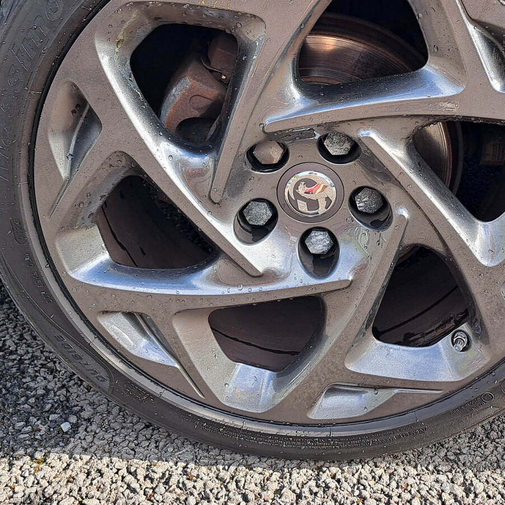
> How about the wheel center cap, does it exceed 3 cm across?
Yes.
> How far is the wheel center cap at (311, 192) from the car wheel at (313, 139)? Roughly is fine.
About 6 cm.
